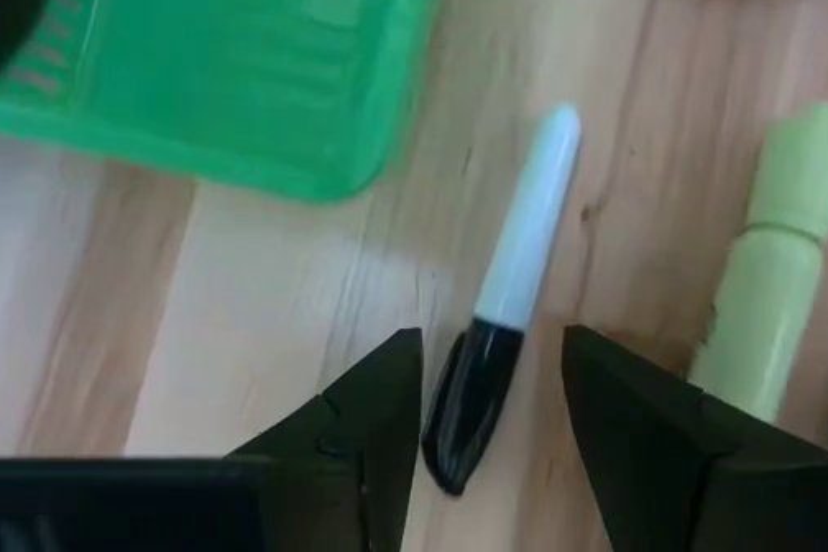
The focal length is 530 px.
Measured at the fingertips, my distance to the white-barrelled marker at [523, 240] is 2.6 centimetres.
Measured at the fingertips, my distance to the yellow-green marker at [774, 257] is 5.8 centimetres.
